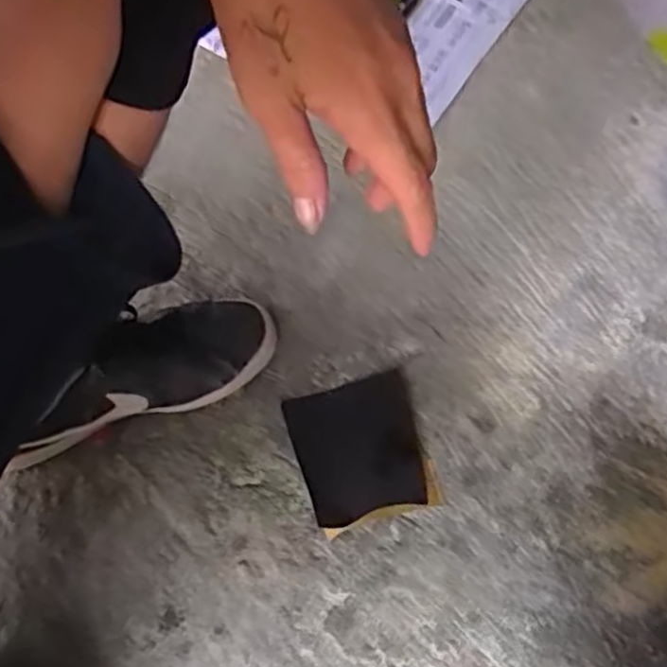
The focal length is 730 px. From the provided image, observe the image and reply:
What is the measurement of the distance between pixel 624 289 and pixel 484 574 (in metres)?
0.313

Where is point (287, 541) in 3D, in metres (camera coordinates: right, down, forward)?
(-0.040, 0.184, 0.623)

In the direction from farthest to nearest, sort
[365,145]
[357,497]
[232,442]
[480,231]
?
[480,231], [232,442], [357,497], [365,145]

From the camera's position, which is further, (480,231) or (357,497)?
(480,231)

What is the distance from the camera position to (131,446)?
69.0cm

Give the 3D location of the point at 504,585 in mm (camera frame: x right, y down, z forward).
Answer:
(144, 212, 576)

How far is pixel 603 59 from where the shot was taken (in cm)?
81.7

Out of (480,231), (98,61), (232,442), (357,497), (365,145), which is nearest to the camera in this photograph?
(365,145)

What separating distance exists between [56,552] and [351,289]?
0.366 meters

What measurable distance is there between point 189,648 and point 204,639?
0.047 feet

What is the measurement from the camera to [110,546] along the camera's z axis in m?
0.644

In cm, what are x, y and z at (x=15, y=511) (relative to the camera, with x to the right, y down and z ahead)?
(-28.4, 16.3, 66.6)

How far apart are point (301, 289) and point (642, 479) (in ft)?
1.233

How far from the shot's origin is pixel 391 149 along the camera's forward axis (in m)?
0.349

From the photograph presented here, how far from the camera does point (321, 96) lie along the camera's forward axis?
339 mm

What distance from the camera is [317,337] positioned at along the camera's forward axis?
2.366 feet

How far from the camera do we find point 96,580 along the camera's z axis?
24.71 inches

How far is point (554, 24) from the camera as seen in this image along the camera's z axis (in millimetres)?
858

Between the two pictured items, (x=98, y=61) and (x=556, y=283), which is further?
(x=556, y=283)

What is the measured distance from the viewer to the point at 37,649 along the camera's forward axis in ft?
1.981

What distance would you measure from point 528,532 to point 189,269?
429 mm

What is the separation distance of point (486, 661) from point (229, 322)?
383 millimetres

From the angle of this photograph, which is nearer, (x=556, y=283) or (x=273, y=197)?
(x=556, y=283)
